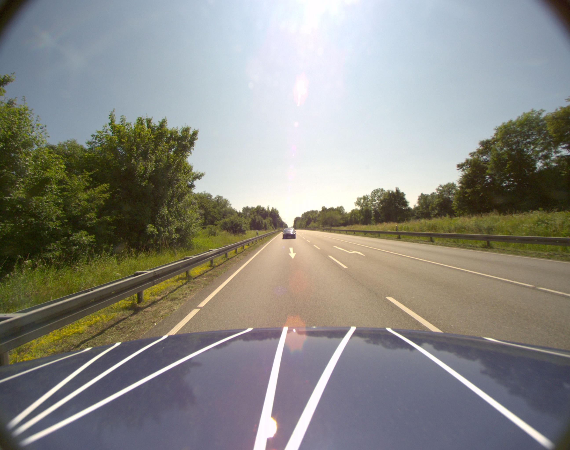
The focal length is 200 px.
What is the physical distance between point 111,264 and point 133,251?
1.94 m

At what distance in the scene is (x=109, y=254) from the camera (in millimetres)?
7826

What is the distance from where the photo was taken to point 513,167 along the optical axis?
20.3 m

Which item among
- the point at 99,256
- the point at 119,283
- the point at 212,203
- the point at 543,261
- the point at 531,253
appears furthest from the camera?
the point at 212,203

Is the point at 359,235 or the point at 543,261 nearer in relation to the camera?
the point at 543,261

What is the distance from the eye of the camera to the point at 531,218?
11.8 meters

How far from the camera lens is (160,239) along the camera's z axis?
967cm

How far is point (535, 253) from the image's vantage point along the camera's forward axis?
8948 millimetres

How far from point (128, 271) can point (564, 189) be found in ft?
102

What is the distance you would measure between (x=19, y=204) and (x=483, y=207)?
36160mm

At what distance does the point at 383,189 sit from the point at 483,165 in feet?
110

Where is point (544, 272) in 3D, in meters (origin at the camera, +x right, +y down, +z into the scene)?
(7.81, 1.38, 6.04)

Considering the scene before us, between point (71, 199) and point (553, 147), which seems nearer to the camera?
point (71, 199)

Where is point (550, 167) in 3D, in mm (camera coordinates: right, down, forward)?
(23821, -5415, 18021)

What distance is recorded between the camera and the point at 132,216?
8.47m

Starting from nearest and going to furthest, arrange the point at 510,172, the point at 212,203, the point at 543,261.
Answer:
the point at 543,261
the point at 510,172
the point at 212,203

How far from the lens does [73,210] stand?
20.5 feet

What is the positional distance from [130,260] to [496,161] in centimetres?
3330

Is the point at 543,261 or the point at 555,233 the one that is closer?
the point at 543,261

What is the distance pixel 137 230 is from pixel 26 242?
3712mm

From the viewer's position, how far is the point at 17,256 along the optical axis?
5019mm

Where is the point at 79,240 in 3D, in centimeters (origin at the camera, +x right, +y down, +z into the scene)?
(-608, 38, 590)

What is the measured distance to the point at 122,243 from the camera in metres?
8.67
